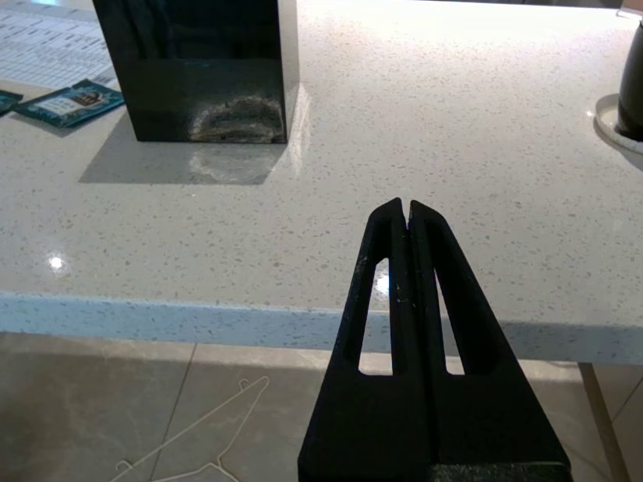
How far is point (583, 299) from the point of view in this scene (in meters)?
0.314

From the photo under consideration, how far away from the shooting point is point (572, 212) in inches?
15.00

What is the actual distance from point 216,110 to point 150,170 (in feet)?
0.242

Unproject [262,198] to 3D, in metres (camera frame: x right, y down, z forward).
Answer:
(-0.045, -0.033, 0.401)

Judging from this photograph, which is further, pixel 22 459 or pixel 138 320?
pixel 22 459

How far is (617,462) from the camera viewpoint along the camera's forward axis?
1008mm

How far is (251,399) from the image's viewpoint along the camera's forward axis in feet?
4.068

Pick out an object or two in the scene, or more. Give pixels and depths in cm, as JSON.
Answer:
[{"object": "white coaster", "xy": [607, 117], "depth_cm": 48.2}]

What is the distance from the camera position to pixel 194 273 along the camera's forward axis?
340 mm

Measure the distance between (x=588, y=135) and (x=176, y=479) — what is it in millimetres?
1054

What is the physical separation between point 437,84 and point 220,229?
0.312 metres

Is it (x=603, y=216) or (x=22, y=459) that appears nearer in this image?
(x=603, y=216)

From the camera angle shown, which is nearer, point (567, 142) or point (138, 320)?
point (138, 320)

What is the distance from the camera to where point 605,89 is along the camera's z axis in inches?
21.22

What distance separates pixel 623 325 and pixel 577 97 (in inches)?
12.58

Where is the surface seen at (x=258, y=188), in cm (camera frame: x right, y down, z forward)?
(-4.9, -4.1, 41.0)

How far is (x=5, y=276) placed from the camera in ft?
1.135

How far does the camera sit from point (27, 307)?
0.341m
